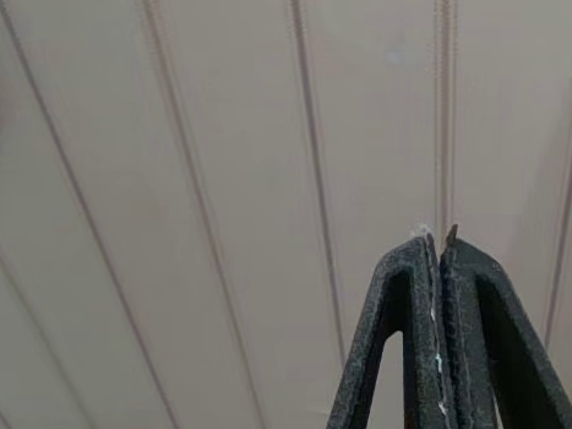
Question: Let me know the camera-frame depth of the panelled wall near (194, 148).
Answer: 70.4 cm

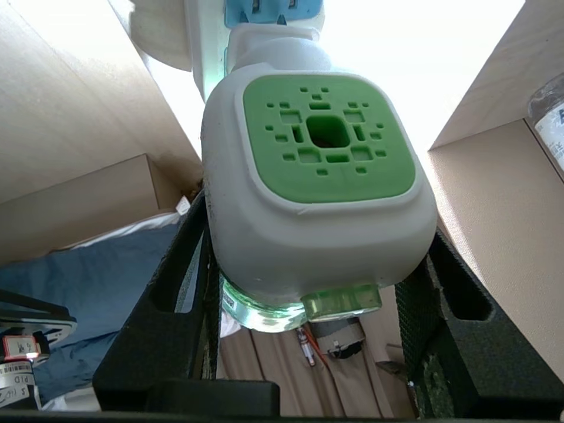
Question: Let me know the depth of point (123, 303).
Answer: 140.2 cm

